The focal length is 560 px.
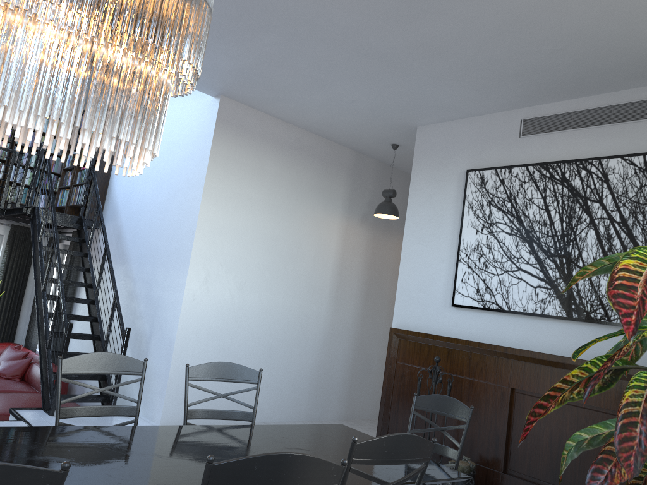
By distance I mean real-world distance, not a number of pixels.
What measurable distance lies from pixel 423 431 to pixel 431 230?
8.87 ft

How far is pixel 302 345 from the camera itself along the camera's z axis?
21.2ft

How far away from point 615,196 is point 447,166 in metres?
1.63

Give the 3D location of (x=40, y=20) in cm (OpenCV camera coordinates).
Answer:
(-85, -60, 168)

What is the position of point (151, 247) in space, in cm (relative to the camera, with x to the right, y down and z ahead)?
(-190, 30, 621)

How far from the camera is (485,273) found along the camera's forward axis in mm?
4861

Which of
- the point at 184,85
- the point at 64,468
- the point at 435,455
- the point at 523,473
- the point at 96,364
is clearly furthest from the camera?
the point at 435,455

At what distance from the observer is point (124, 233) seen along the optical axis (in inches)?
270

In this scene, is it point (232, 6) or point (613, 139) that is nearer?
point (232, 6)

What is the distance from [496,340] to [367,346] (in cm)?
270

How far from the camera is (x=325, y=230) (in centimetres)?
672

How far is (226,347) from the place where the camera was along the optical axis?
5.78 meters

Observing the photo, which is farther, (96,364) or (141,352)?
(141,352)

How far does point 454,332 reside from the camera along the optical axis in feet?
16.4

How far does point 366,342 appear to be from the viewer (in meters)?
7.16

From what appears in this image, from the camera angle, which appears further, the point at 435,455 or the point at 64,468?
the point at 435,455

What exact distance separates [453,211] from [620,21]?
7.36ft

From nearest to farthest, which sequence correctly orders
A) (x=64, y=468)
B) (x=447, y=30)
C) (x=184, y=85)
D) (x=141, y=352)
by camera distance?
1. (x=64, y=468)
2. (x=184, y=85)
3. (x=447, y=30)
4. (x=141, y=352)

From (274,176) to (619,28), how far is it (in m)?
3.69

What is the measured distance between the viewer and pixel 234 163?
588 centimetres

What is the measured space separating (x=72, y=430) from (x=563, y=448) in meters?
3.47

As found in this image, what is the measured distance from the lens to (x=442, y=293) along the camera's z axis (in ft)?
17.0

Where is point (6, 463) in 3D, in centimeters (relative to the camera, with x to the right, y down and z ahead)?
(-59, 45, 104)
